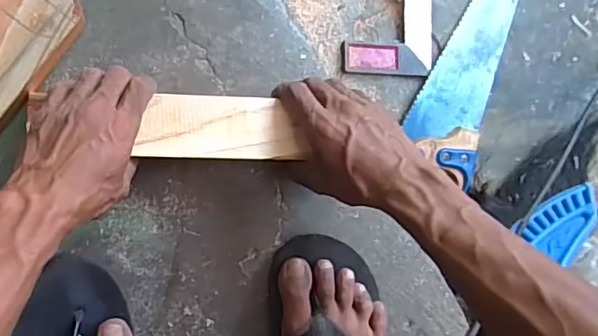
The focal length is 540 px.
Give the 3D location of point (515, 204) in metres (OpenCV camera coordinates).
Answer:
(0.280, 0.046, 0.742)

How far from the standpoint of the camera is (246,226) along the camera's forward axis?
0.545 metres

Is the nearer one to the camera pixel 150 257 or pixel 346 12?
pixel 150 257

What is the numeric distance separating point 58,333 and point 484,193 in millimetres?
559

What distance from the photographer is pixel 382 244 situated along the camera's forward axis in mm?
584

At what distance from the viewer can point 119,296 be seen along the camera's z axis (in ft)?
1.644

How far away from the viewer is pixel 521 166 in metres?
0.774

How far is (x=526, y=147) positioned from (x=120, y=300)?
57.7 centimetres

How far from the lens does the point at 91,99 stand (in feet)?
1.335

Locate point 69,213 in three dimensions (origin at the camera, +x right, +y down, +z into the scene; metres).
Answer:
(-0.164, 0.032, 0.369)

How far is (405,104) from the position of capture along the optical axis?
0.725m

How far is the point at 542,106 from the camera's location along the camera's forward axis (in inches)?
31.33

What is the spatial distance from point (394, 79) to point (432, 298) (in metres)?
0.285

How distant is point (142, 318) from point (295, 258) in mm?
161

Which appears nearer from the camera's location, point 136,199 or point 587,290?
point 587,290

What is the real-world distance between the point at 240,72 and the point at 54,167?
8.63 inches

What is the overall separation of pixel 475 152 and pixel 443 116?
0.208 feet

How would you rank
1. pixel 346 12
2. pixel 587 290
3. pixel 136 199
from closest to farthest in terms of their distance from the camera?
1. pixel 587 290
2. pixel 136 199
3. pixel 346 12

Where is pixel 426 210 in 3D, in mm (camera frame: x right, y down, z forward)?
(95, 32, 424)

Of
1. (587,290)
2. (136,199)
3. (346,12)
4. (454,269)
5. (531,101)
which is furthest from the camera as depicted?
(531,101)

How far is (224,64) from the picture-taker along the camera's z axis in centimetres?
52.7

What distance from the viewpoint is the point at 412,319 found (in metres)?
0.600

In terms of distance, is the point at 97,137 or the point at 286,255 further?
the point at 286,255
